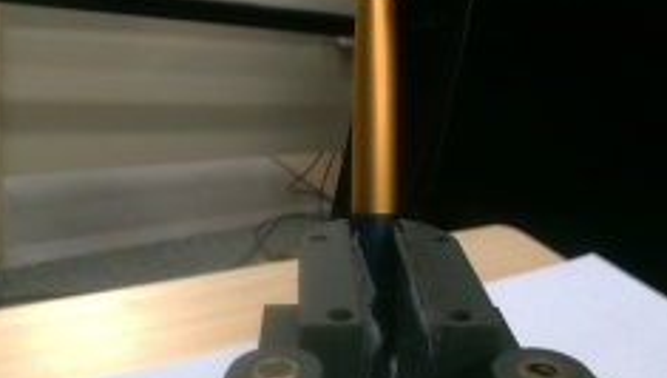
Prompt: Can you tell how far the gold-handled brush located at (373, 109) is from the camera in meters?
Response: ~0.12 m

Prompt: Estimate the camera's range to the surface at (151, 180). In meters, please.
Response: ~2.00 m

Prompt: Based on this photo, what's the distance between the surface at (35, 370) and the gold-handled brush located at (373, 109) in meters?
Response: ~0.30 m

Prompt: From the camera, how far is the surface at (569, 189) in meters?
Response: ~1.34 m

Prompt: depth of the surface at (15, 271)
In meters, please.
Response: ~1.48 m

